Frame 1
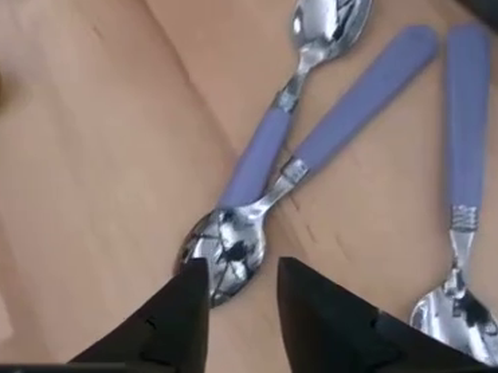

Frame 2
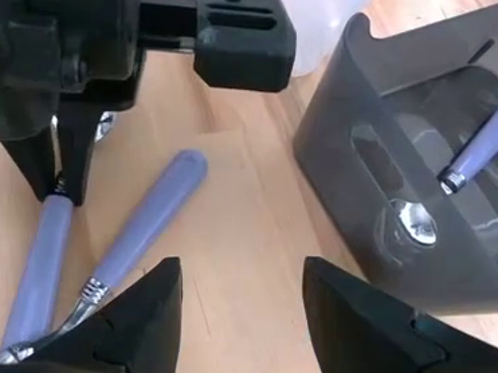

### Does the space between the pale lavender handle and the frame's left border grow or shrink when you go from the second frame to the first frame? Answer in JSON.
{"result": "grow"}

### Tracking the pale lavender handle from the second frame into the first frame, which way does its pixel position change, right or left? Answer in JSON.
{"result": "right"}

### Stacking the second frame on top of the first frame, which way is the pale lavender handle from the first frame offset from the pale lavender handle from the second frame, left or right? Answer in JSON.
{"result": "right"}

